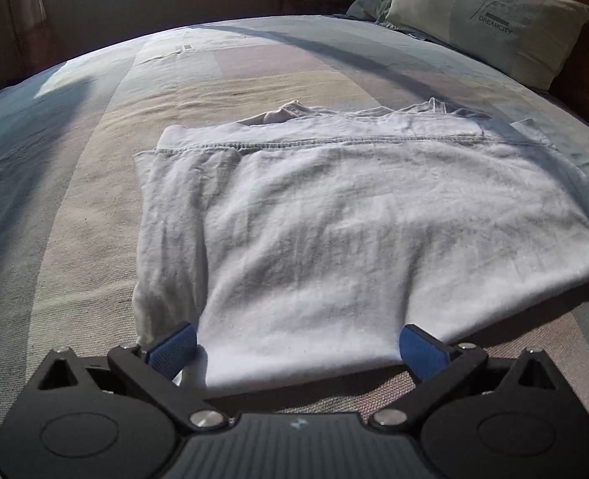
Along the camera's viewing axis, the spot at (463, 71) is 21.9 in out.
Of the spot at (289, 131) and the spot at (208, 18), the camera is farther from the spot at (208, 18).
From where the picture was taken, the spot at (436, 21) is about 28.9 in away.
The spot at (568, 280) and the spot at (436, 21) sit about 37.6 in from each other.
